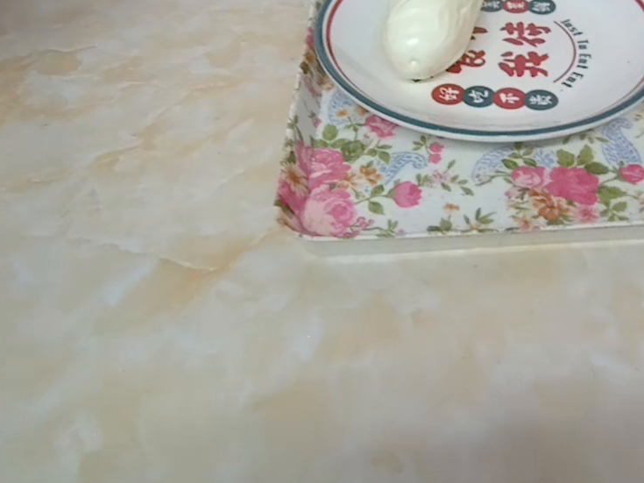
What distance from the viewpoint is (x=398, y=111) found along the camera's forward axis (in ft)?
0.957

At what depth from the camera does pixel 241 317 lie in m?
0.258

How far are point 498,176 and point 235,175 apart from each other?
13.2cm

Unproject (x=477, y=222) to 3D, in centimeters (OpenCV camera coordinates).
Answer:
(7.2, -0.8, 26.2)

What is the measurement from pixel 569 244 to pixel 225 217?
0.527 feet

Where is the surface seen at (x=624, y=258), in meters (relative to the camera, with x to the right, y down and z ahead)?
(0.134, 0.007, 0.240)

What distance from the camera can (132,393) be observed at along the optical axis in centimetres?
24.5

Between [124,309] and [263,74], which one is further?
[263,74]

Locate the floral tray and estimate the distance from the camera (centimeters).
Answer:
(515,202), 26.6 centimeters

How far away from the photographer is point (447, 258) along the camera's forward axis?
0.258 meters

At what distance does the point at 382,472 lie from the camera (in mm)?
206

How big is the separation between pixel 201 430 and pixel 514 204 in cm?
15.6

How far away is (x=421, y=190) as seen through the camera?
28.1cm

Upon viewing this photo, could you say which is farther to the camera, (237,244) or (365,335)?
(237,244)

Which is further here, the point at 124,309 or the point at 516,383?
the point at 124,309

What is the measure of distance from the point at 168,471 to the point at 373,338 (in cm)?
8.1

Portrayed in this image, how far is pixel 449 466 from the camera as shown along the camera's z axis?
0.202 metres

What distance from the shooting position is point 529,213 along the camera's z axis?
26.0 cm
